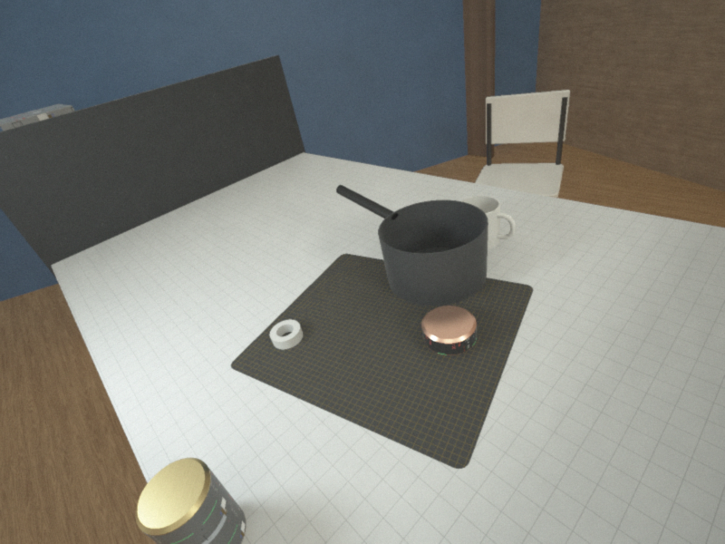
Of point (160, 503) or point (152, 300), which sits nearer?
point (160, 503)

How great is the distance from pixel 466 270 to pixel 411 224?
19.4 centimetres

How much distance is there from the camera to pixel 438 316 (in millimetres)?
621

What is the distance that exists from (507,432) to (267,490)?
0.308 metres

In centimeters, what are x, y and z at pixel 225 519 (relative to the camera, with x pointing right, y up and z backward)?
(-14.4, -26.0, -40.3)

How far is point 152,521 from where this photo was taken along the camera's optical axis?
14.22 inches

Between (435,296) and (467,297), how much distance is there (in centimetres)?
6.2

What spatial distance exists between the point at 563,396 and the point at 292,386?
38.9 centimetres

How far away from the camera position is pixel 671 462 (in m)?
0.419

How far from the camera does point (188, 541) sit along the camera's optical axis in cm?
37.1

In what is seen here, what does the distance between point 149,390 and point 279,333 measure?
0.778 feet

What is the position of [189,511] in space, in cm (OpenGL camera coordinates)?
(-16.3, -22.7, -36.3)

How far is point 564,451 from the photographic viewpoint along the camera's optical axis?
17.68 inches

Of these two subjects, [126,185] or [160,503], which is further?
[126,185]

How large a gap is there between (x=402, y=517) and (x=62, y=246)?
1275 millimetres

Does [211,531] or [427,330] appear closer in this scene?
[211,531]

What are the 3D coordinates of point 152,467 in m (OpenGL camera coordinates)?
(-0.292, -0.272, -0.535)

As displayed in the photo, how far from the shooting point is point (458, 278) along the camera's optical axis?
0.663m

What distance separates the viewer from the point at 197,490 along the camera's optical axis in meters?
0.378

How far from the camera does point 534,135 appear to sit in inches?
84.88

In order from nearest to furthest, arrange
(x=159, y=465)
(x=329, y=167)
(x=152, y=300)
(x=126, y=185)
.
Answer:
(x=159, y=465), (x=152, y=300), (x=126, y=185), (x=329, y=167)

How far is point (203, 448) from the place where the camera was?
545 mm

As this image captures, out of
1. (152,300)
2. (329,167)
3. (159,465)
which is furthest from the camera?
(329,167)
